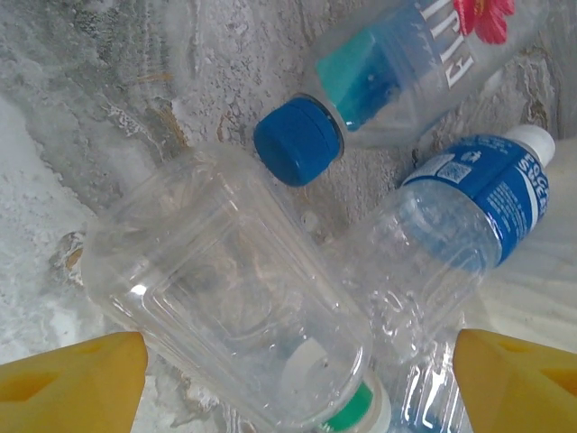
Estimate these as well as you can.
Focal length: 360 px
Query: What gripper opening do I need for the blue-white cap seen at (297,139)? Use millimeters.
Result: roughly 31 millimetres
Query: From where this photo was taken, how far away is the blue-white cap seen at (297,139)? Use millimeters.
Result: Close to 128 millimetres.
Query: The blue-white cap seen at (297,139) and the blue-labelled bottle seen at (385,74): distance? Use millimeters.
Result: Somewhere around 42 millimetres.
